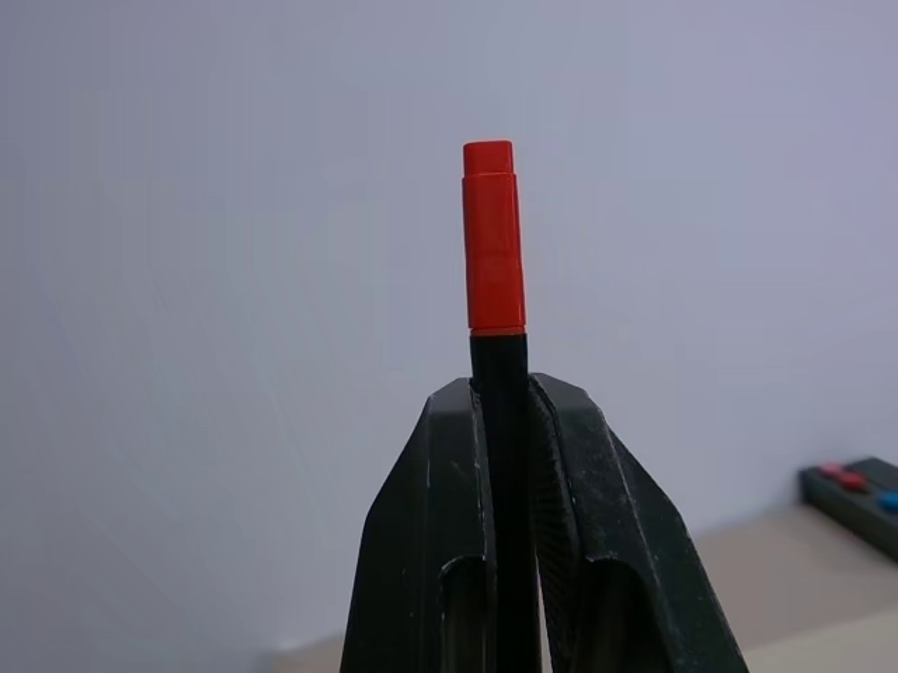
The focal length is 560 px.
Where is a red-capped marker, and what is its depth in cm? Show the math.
Location: (496, 237)
Edges: (488, 142), (498, 335)
Size in the image = √((498 - 488)² + (335 - 142)²) = 193 px
True size ≈ 3.6 cm
Depth = focal length × true size / size in the image = 560 × 3.6 / 193 = 10.4 cm
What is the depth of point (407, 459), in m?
0.076
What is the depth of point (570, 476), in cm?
6.9
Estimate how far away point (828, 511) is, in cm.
59.2
